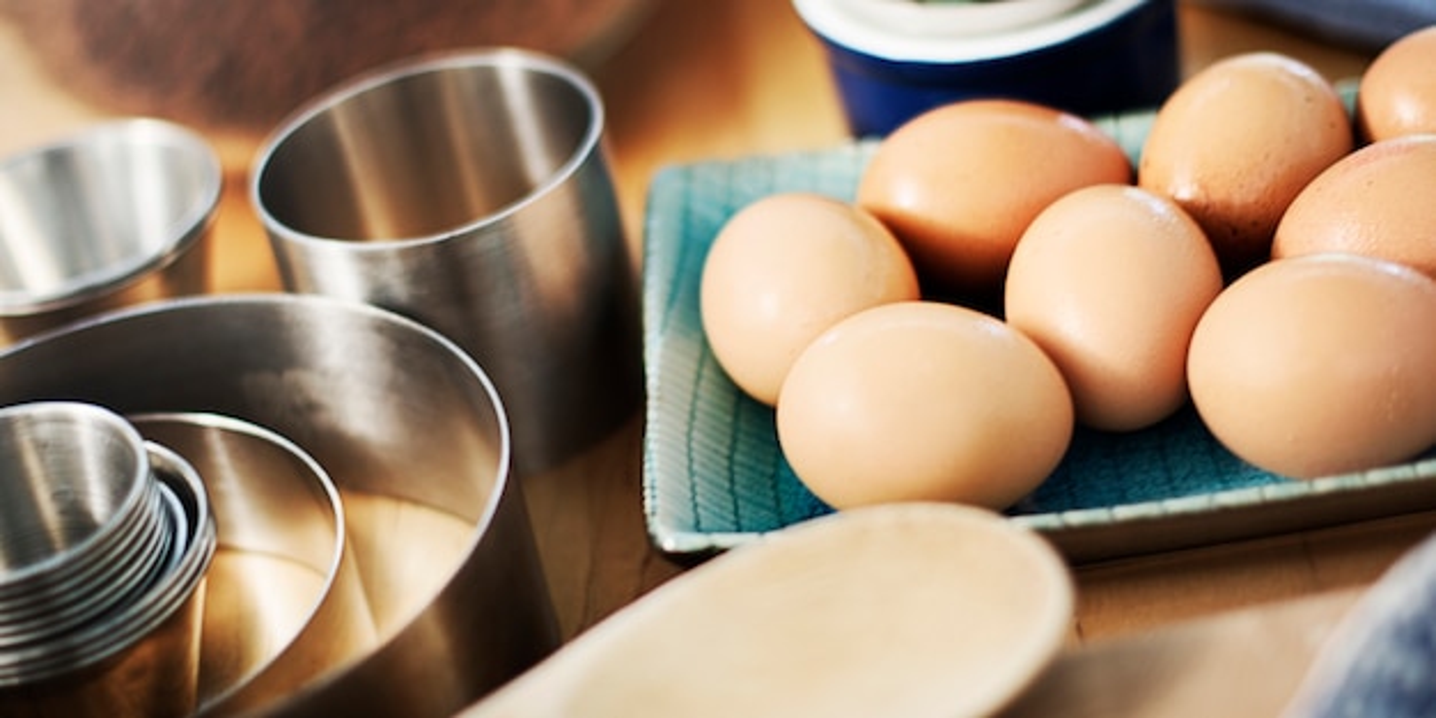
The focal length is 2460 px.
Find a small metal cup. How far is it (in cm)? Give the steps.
Position in the image: (471, 228)
Edge pixels: (333, 90), (636, 393)
Span in pixels = √((636 − 333)² + (393 − 90)²) = 429 px
Physical span ≈ 9.4 cm
Distance from the camera = focal length × physical span ÷ span in pixels = 2460 × 9.4 ÷ 429 = 53.9 cm
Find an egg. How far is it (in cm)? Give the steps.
Position in the image: (923, 409)
Edge pixels: (776, 411), (1070, 409)
Span in pixels = √((1070 − 776)² + (411 − 409)²) = 294 px
Physical span ≈ 5.4 cm
Distance from the camera = focal length × physical span ÷ span in pixels = 2460 × 5.4 ÷ 294 = 45.2 cm
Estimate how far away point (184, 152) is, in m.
0.598
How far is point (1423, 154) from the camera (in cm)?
46.6
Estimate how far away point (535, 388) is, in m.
0.523
